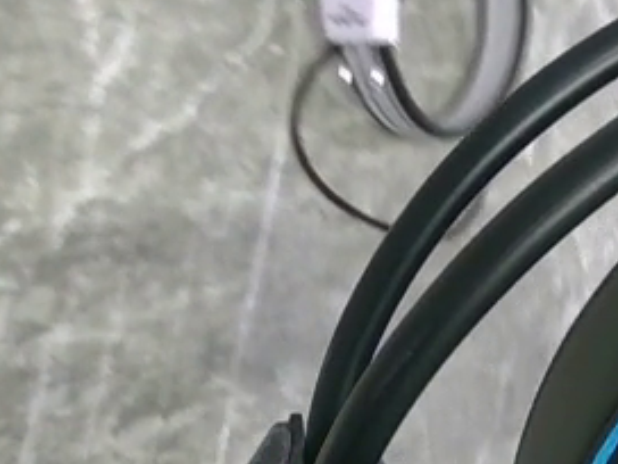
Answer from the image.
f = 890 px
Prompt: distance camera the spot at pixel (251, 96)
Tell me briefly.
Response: 479 millimetres.

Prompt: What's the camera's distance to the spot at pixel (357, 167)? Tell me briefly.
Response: Approximately 528 millimetres.

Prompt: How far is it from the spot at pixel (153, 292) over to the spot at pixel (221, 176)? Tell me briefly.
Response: About 71 millimetres apart.

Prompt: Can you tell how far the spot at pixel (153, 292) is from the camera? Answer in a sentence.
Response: The depth is 438 millimetres.

